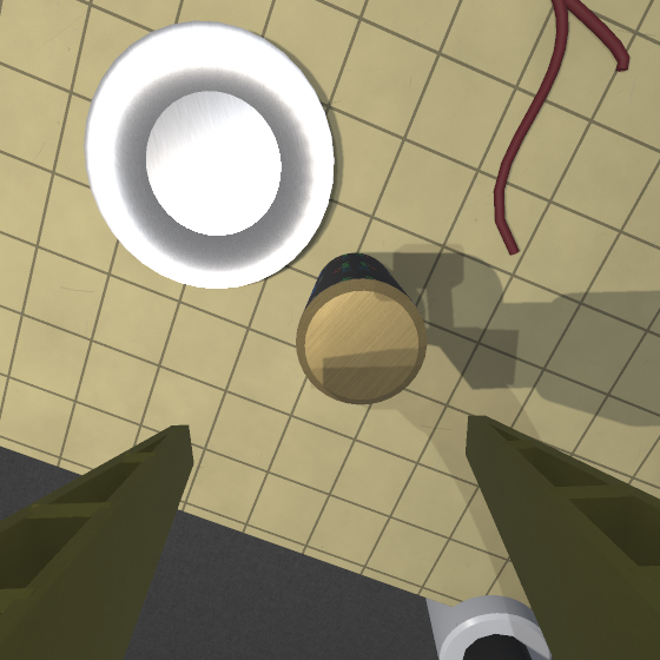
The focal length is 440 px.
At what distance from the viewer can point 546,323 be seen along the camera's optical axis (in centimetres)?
30.5

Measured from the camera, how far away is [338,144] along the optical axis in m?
0.280

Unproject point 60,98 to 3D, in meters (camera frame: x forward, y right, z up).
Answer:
(0.279, -0.171, 0.147)

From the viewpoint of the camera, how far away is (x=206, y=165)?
0.926 feet

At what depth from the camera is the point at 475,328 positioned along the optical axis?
308 millimetres

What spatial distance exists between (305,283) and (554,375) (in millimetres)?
189

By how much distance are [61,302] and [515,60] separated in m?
0.338

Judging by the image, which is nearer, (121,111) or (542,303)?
(121,111)

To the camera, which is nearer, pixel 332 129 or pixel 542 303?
pixel 332 129

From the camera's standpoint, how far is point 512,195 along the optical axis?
0.934ft

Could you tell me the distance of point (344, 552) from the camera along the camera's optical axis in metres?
0.357

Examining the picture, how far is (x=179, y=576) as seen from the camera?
1459mm

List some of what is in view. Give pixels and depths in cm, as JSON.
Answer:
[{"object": "plate", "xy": [209, 154], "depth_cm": 28.1}, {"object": "can", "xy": [360, 332], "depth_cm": 17.3}]

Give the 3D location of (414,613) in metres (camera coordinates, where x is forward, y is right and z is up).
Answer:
(1.466, 0.281, -0.945)

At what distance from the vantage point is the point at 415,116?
27.5cm

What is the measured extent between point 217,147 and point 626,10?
0.256m

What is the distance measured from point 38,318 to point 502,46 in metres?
0.356
